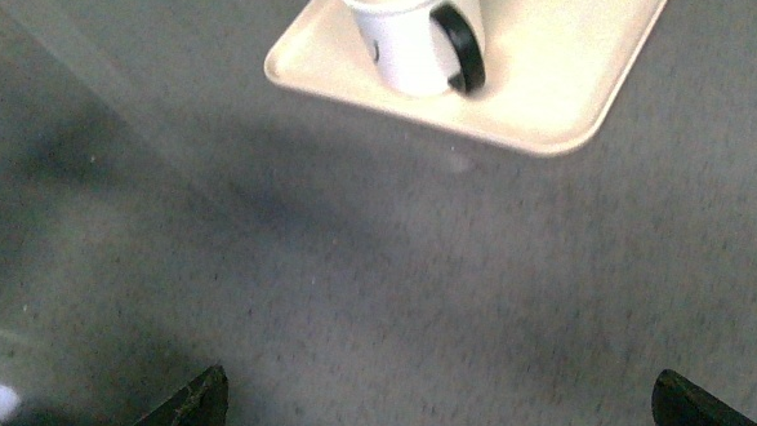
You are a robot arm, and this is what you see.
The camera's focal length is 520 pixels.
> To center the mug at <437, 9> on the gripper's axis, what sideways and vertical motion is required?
1 inch to the right, then 2 inches up
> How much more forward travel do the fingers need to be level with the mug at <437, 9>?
11 inches
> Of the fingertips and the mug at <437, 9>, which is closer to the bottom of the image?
the fingertips
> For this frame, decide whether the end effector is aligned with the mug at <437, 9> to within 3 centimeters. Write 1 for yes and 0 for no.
0
